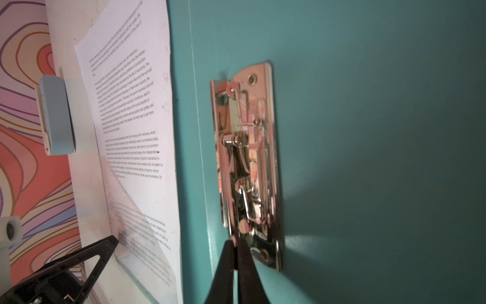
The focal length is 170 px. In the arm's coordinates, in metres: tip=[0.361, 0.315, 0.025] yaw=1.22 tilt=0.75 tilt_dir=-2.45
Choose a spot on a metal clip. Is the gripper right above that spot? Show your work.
Metal clip: at (247, 163)
Spot straight below the gripper: (243, 238)
Error right in the image ≈ 0.005 m
Error up in the image ≈ 0.044 m
Image right, in the arm's axes = (cos(yaw), sin(yaw)) = (cos(1.22), sin(1.22)) = (0.344, 0.939)
Image up, in the arm's axes = (-sin(yaw), cos(yaw)) = (-0.939, 0.344)
Move = error right × image right + error up × image up = 0.005 × (0.344, 0.939) + 0.044 × (-0.939, 0.344) = (-0.040, 0.020) m
New position = tip + move = (0.361, 0.315) + (-0.040, 0.020) = (0.321, 0.335) m
Distance to move = √((-0.040)² + 0.020²) = 0.045 m
Lined up (within 0.02 m)? 0.045 ≥ 0.02, so no
